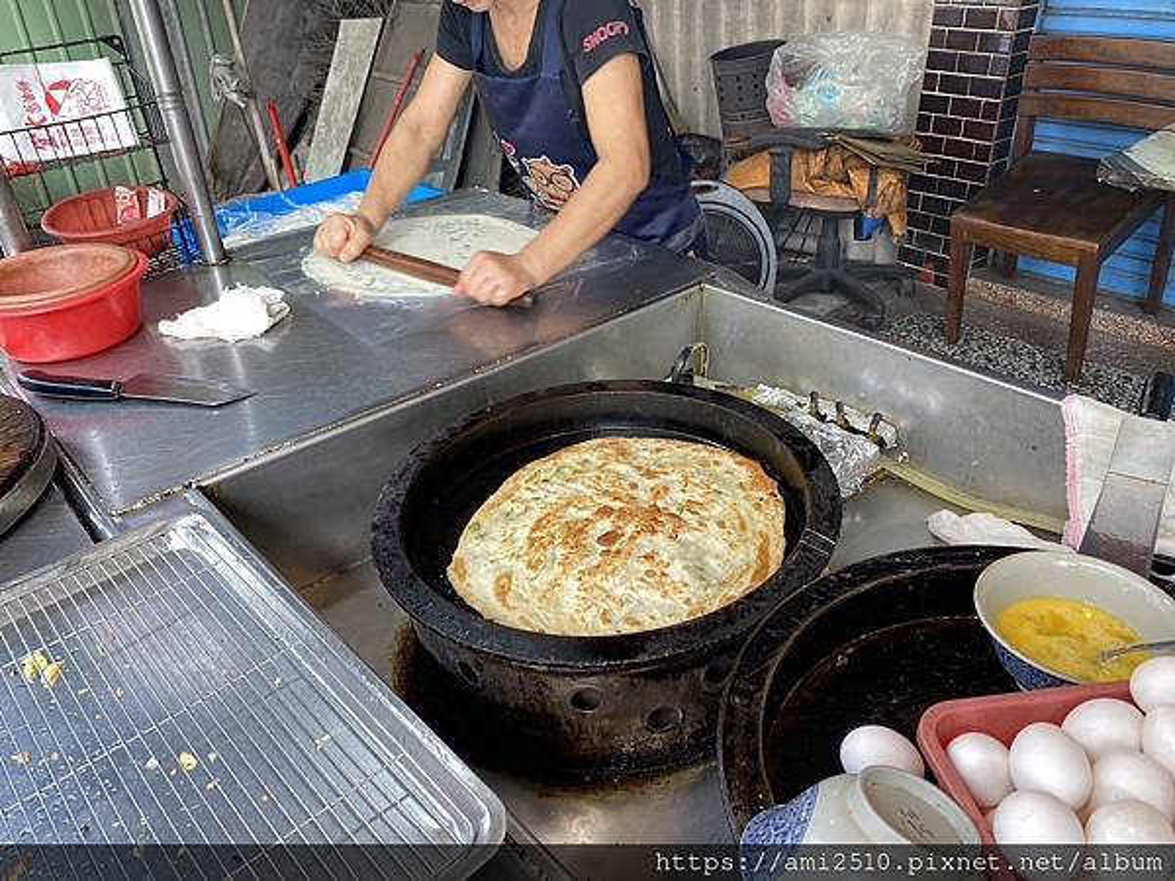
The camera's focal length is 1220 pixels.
- depth to the white plastic bag near (846, 81): 3.23m
- depth reading for the spot at (1085, 576): 0.99m
- camera-to-white ceramic bowl near (860, 817) distance: 0.74m
